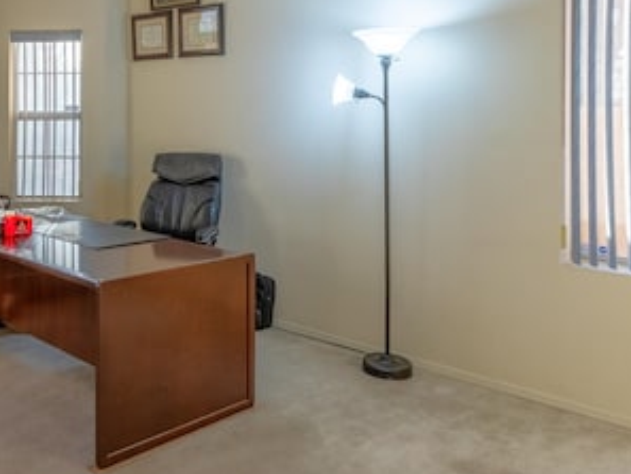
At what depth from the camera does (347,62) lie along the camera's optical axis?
372 centimetres

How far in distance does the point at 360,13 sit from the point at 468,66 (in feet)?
2.22

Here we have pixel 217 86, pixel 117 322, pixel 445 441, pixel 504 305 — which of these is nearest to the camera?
pixel 117 322

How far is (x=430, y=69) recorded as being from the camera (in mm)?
3446

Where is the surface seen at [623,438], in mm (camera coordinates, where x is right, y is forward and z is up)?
(1169, 3007, -771)

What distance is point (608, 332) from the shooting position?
314cm

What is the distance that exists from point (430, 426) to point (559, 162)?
1.25m

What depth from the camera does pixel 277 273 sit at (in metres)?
4.17

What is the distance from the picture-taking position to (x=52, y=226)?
131 inches

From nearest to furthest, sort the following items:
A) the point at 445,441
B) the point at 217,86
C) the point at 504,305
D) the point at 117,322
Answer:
the point at 117,322 < the point at 445,441 < the point at 504,305 < the point at 217,86

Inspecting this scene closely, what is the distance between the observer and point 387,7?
3.53 meters

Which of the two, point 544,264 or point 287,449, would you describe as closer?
point 287,449

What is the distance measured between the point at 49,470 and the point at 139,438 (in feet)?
1.09

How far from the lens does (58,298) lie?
266 cm

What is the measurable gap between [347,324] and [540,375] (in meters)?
1.01

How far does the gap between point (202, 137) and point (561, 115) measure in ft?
7.12

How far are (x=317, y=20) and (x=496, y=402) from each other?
6.98 feet

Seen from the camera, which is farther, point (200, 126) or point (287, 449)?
point (200, 126)

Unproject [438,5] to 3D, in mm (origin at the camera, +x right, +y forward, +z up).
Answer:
(582, 3379, 1126)

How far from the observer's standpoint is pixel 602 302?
3134 millimetres

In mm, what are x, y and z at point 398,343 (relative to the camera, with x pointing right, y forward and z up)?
(402, 3732, -536)

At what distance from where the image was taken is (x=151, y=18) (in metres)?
4.47

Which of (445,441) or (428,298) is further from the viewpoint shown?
(428,298)
